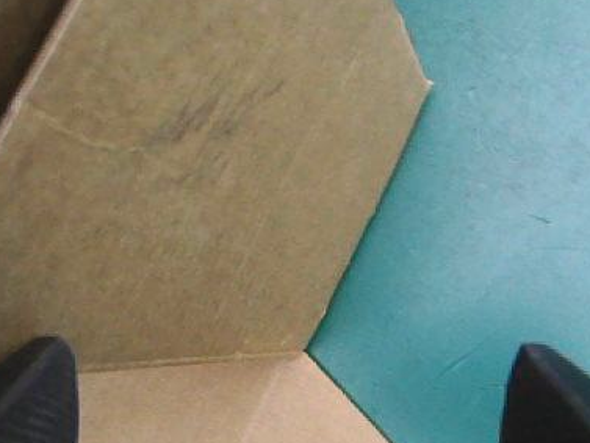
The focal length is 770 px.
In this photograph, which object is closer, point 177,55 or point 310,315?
point 177,55

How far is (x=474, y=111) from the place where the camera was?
10.46 inches

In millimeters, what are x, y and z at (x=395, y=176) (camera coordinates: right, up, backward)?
(35, 16, -271)

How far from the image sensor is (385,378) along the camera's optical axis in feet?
0.86

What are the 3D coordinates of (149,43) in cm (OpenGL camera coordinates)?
(-2.2, 2.7, -11.4)

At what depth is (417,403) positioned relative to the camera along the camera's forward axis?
0.26 metres

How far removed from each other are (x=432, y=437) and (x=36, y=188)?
7.33 inches

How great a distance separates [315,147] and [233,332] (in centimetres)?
5.3

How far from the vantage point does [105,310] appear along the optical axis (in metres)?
0.14

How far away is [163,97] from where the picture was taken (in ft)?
0.41

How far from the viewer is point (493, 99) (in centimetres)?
26.5

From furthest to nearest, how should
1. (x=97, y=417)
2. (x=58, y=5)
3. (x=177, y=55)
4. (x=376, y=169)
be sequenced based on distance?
(x=97, y=417) → (x=376, y=169) → (x=177, y=55) → (x=58, y=5)

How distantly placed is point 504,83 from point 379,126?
0.06 metres

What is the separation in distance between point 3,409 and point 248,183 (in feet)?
0.27

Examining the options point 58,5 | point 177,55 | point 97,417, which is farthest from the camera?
point 97,417

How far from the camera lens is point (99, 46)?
0.347ft

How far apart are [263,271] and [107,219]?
0.08 m

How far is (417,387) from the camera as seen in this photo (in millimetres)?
261

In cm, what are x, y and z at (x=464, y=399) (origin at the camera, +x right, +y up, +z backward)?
(5.5, -5.8, -25.7)

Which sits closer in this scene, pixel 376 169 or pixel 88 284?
pixel 88 284

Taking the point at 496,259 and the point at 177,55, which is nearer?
the point at 177,55

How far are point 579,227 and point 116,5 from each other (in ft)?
0.63

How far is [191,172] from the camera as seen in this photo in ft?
0.47
